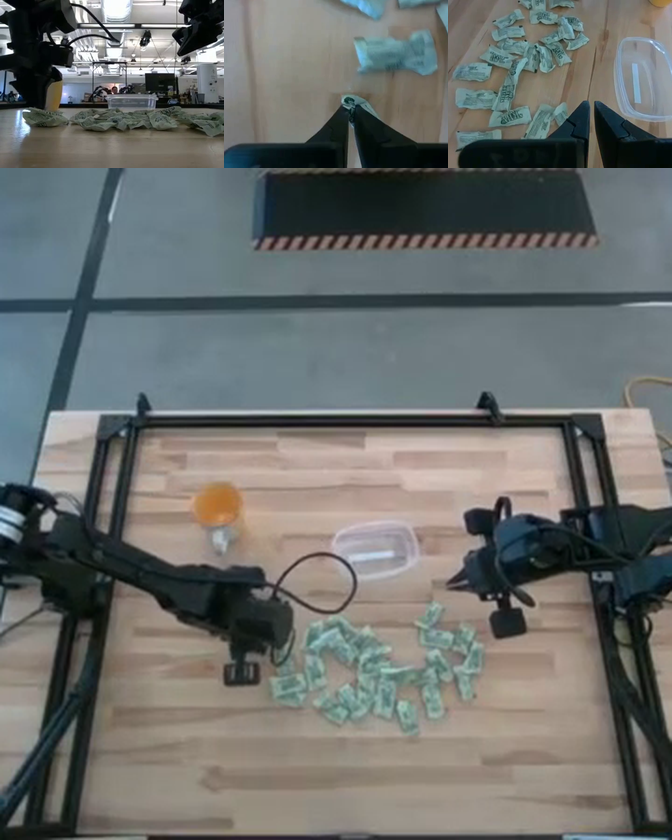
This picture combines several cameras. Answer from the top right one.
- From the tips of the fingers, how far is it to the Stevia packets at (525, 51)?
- 208 millimeters.
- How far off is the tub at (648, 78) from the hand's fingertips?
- 223 millimeters.
